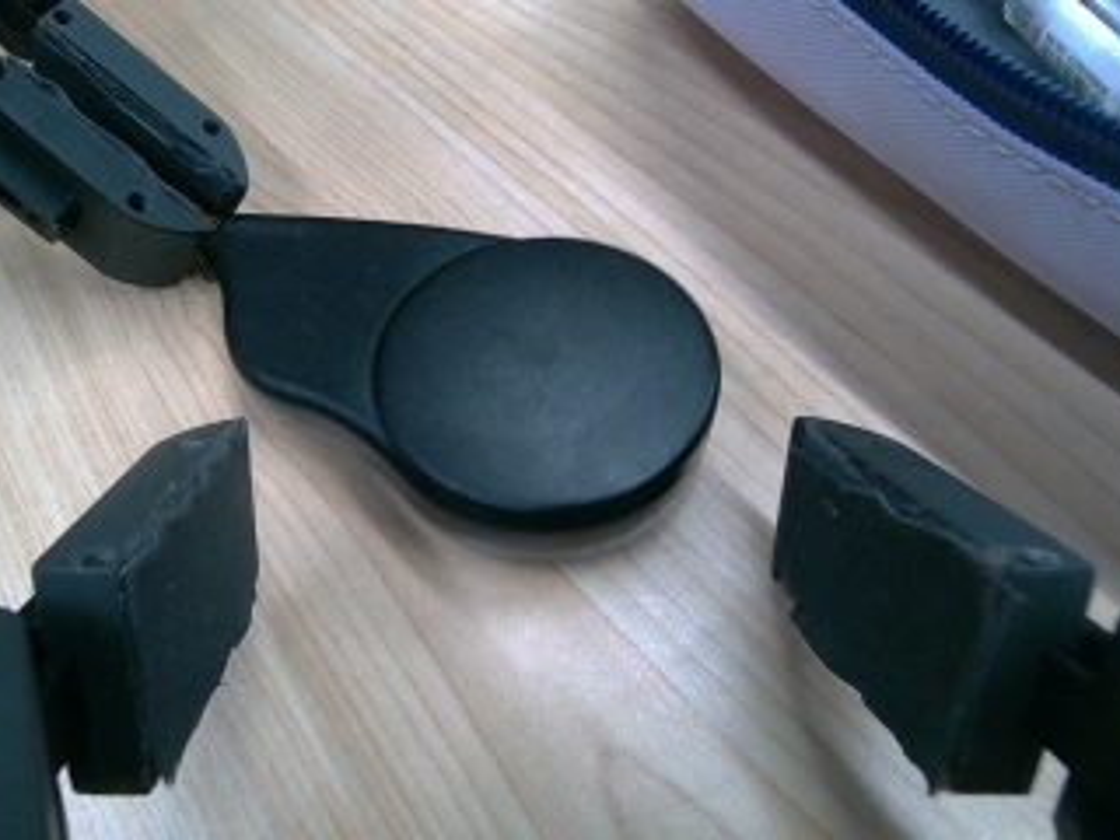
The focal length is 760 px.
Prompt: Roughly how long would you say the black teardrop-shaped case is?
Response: 0.070 meters

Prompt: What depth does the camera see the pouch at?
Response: 0.093 meters

